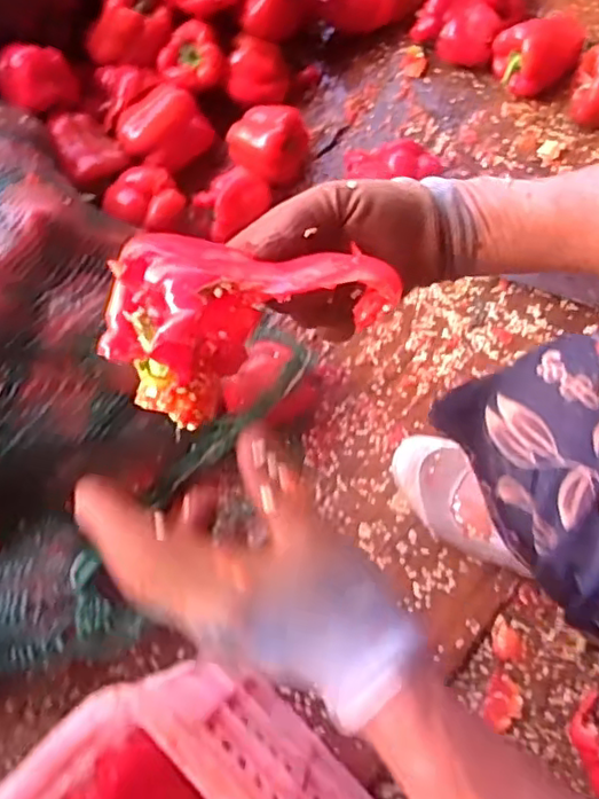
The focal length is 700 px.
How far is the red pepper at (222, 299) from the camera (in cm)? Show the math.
Edges: (108, 266), (402, 291)
Physical span ~ 14.8 cm
Span in pixels = sqrt((402 - 108)**2 + (291 - 266)**2) = 295 px
Depth = focal length * physical span / span in pixels = 700 * 14.8 / 295 = 35.1 cm
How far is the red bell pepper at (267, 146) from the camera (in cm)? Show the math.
Edges: (226, 146), (310, 146)
Physical span ~ 10.2 cm
Span in pixels = 310 - 226 = 84 px
Depth = focal length * physical span / span in pixels = 700 * 10.2 / 84 = 85.0 cm
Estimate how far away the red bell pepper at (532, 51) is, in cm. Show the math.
Edges: (491, 49), (583, 49)
Physical span ~ 12.2 cm
Span in pixels = 583 - 491 = 92 px
Depth = focal length * physical span / span in pixels = 700 * 12.2 / 92 = 92.8 cm
